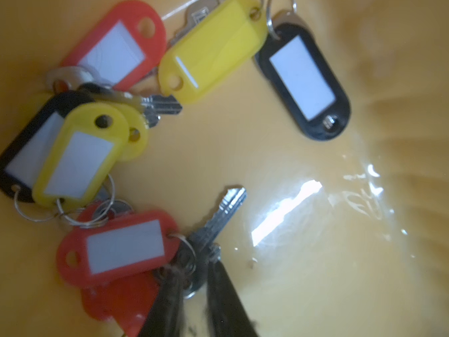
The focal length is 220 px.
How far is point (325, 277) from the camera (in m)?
0.104
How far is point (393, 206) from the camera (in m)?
0.099
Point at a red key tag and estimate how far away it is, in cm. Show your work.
Pixel: (120, 50)
Opposite edges: (94, 78), (156, 13)
Apparent size = √((156 - 94)² + (78 - 13)²) = 90 px
Real size ≈ 3.2 cm
Distance from the camera = focal length · real size / apparent size = 220 · 3.2 / 90 = 7.8 cm
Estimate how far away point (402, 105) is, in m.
0.082
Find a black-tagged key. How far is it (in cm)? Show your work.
Pixel: (21, 160)
Opposite edges: (6, 194), (68, 91)
Apparent size = √((68 - 6)² + (194 - 91)²) = 120 px
Real size ≈ 4.5 cm
Distance from the camera = focal length · real size / apparent size = 220 · 4.5 / 120 = 8.2 cm
